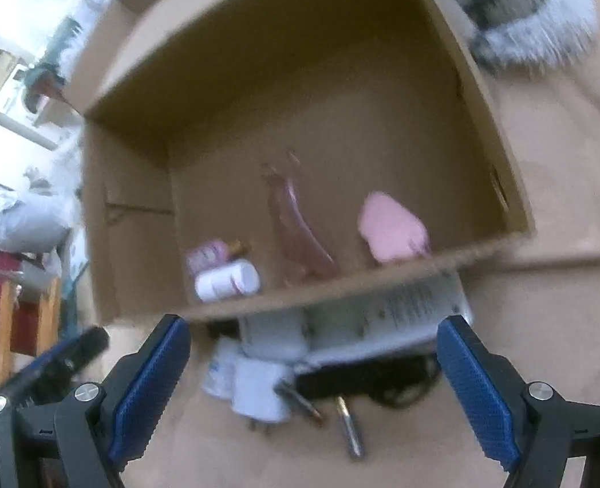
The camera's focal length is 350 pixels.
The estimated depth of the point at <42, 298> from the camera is 1294 millimeters.
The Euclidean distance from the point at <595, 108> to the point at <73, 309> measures 1787 millimeters.
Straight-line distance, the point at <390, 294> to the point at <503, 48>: 198 millimeters.
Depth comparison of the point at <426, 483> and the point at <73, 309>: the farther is the point at <73, 309>.
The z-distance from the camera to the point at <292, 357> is 215 millimeters.
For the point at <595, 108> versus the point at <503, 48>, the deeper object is the point at <503, 48>.
